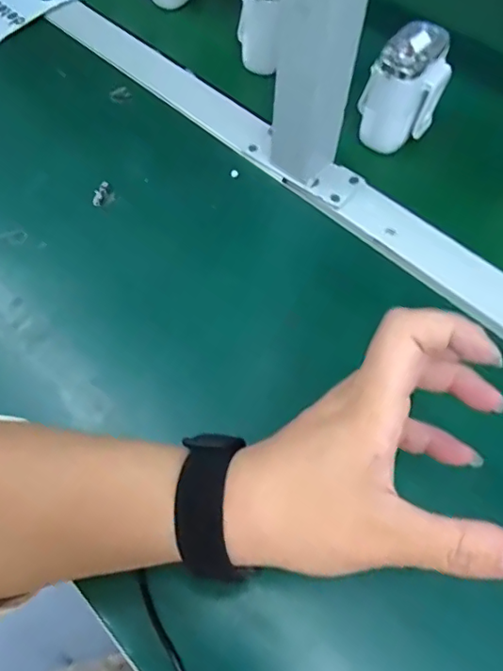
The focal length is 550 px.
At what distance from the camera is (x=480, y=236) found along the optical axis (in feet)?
3.37

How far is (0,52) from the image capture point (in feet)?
1.69

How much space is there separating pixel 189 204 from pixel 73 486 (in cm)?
26.0

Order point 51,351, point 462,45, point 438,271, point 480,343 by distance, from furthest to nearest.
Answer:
1. point 462,45
2. point 438,271
3. point 51,351
4. point 480,343

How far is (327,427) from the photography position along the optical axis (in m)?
0.23

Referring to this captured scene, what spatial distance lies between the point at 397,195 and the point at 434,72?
0.71 meters

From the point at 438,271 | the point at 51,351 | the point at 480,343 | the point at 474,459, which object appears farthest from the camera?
the point at 438,271

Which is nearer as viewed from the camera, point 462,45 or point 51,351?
point 51,351

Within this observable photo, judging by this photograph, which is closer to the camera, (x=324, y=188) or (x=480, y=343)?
(x=480, y=343)

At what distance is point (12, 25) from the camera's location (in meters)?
0.54

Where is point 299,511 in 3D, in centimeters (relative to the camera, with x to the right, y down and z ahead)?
(1.8, 6.8, 22.6)

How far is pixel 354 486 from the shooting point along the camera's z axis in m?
0.22

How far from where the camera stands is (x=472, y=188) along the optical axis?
3.377 ft

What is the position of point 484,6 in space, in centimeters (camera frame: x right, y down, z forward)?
(37.4, -53.1, 87.5)

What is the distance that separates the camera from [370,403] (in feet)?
0.74

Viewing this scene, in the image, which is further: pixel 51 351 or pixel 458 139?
pixel 458 139

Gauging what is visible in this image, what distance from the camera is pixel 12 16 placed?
538mm

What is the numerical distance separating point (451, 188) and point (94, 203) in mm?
808

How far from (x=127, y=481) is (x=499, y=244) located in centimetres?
93.8

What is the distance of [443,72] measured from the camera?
41.6 centimetres

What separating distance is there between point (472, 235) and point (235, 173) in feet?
2.37

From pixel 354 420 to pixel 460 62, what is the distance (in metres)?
0.93

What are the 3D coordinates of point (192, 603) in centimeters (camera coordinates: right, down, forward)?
(-3.5, 15.2, 32.9)
